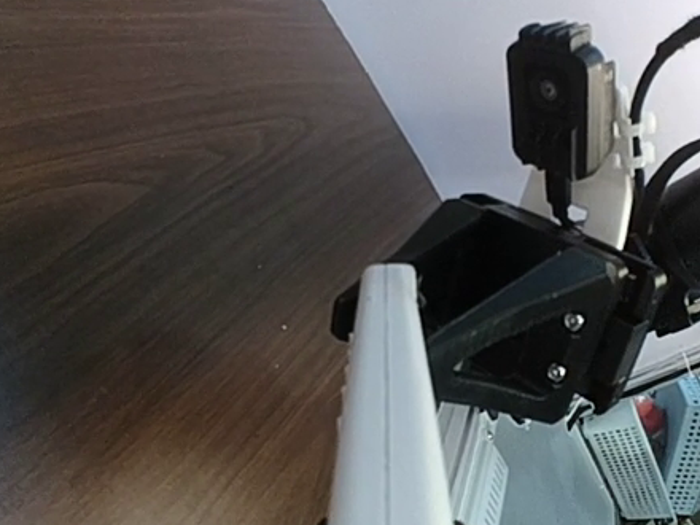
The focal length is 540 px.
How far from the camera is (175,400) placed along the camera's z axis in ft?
0.804

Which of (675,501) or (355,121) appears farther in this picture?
(675,501)

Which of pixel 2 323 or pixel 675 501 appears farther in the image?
pixel 675 501

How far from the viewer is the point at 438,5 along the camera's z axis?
2.208ft

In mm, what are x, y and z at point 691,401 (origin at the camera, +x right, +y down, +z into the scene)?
(588, 243, 774)

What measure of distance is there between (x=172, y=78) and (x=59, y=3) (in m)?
0.097

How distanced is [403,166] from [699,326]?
0.521m

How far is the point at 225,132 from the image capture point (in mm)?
372

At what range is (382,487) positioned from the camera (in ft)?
0.218

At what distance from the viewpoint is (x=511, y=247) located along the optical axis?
0.669 feet

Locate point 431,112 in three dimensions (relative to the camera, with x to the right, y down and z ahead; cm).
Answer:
(11.3, -21.1, 72.4)

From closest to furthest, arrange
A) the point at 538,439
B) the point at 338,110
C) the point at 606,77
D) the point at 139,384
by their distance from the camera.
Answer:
1. the point at 606,77
2. the point at 139,384
3. the point at 338,110
4. the point at 538,439

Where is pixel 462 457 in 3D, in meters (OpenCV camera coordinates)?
(0.099, 0.176, 0.452)

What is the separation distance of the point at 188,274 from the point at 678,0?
68.7 centimetres

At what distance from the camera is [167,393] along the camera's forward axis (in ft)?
0.797

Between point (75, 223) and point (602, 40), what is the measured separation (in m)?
0.659

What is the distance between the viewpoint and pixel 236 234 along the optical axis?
0.338 m

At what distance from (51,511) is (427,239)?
0.591ft

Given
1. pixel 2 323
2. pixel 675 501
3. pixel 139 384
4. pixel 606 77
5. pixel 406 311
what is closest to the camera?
pixel 406 311

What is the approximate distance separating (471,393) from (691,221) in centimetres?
14.2

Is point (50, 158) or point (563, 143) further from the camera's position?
point (50, 158)

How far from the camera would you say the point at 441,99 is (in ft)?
2.343

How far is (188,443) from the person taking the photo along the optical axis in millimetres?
239
